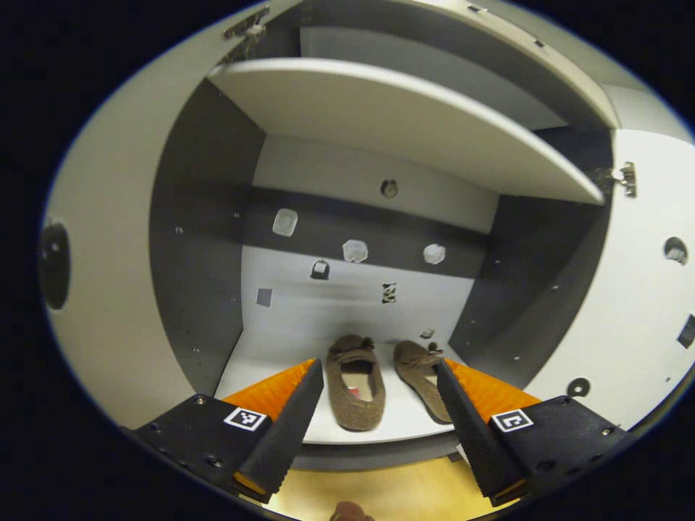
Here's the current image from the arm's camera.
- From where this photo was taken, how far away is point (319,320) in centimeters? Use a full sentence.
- The distance from the camera to point (319,320) is 44.8 centimetres.
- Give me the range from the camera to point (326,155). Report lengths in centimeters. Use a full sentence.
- The range from the camera to point (326,155) is 34.3 centimetres.
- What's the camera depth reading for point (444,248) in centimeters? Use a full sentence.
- Relative to the camera, point (444,248) sits at a depth of 42.3 centimetres.
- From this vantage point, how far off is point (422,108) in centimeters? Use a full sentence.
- In camera coordinates, point (422,108) has a depth of 14.6 centimetres.
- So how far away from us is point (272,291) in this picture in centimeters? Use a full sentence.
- In this image, the depth of point (272,291) is roughly 41.5 centimetres.
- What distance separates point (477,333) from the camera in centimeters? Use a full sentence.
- Point (477,333) is at a depth of 41.7 centimetres.
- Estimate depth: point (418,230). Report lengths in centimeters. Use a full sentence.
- The estimated depth of point (418,230) from the camera is 40.8 centimetres.
